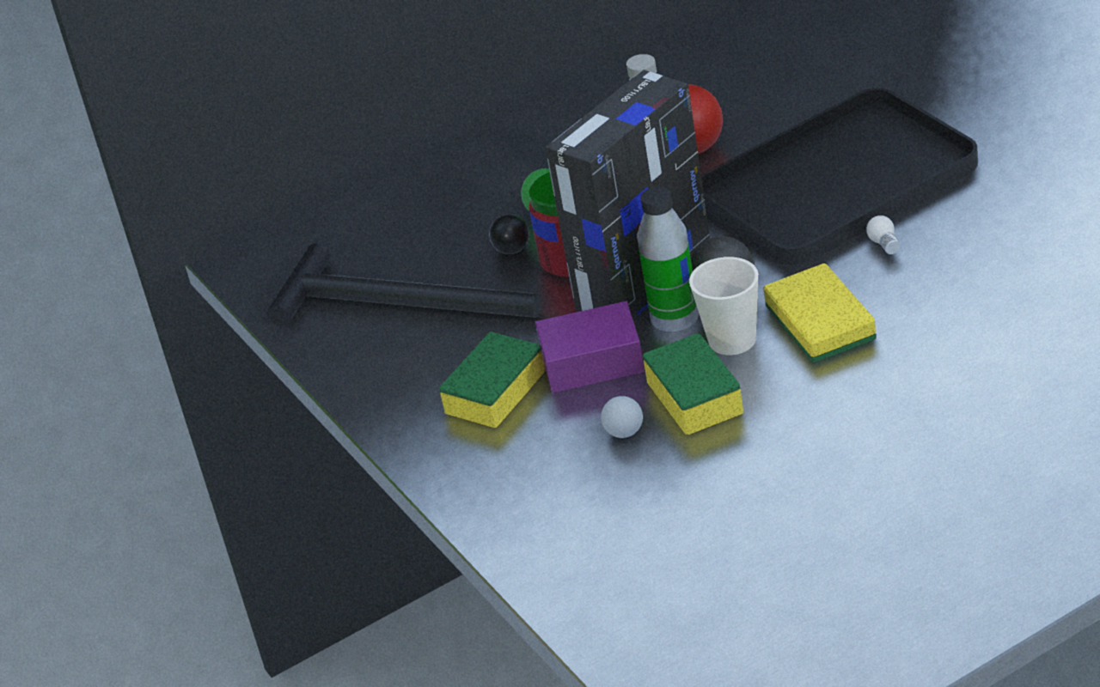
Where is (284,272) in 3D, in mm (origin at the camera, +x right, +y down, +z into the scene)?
(-286, -77, 2698)

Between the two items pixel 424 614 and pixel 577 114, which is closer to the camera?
pixel 577 114

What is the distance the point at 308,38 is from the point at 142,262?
1.061ft

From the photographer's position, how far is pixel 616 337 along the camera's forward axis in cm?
245.8

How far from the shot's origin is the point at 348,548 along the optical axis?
3.28m

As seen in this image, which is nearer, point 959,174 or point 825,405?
point 825,405

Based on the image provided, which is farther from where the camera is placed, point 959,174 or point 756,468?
point 959,174

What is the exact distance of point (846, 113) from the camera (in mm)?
2762

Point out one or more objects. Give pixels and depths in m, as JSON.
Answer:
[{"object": "hammer", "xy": [390, 292], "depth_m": 2.605}, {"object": "ball", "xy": [621, 416], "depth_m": 2.373}]

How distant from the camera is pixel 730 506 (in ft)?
7.55

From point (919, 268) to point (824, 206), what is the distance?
0.491 feet

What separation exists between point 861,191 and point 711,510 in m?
0.50

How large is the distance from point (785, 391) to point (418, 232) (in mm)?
507

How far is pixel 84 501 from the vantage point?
3663 mm

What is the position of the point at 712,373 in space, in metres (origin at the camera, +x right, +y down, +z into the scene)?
(0.156, 0.029, 2.395)

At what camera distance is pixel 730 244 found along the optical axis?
2507mm

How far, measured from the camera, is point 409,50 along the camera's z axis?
295.1 cm

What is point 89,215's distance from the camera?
13.951 feet
